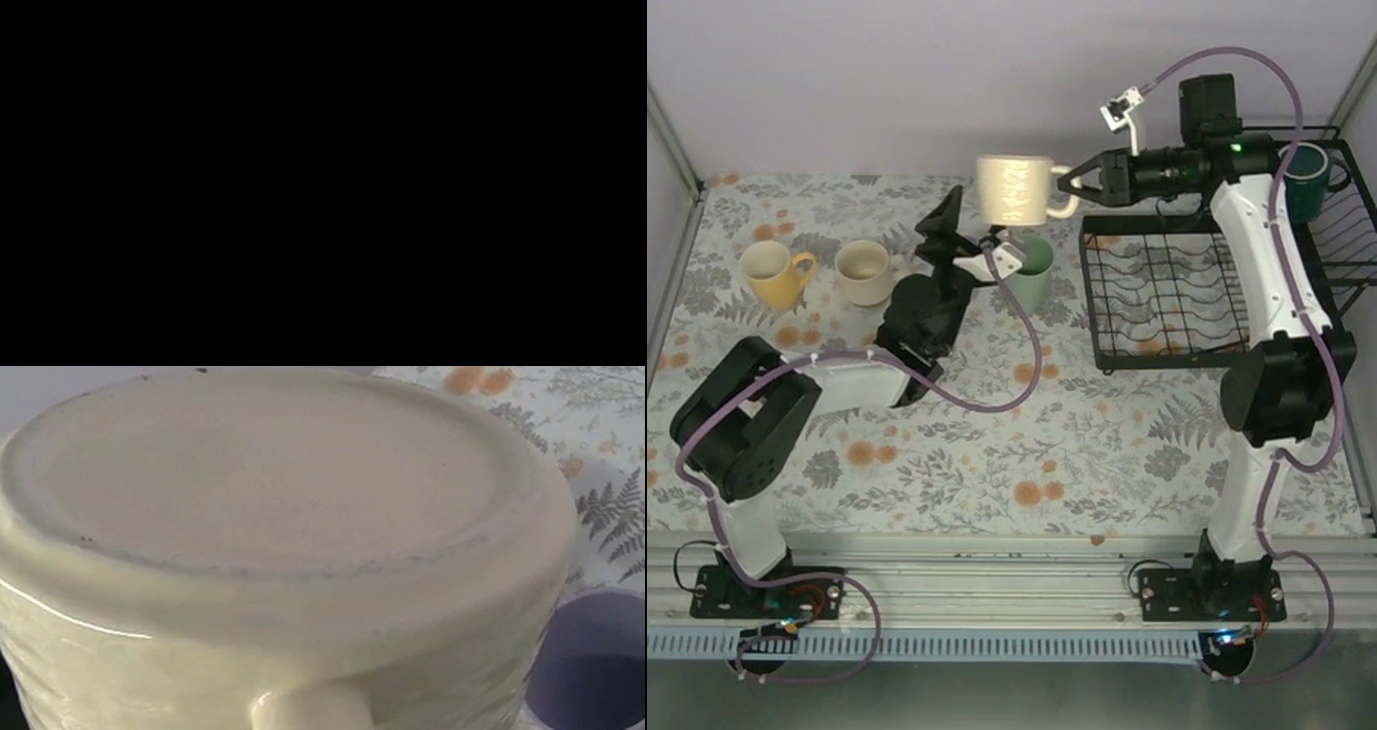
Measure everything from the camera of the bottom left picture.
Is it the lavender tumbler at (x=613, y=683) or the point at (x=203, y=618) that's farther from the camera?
lavender tumbler at (x=613, y=683)
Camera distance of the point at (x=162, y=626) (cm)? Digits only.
9.1
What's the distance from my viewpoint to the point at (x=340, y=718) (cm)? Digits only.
8.6
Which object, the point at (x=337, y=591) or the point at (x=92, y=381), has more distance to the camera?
point at (x=92, y=381)
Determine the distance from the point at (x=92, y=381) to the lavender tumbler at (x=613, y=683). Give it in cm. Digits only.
57.0
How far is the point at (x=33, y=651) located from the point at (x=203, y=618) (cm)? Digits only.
2.9
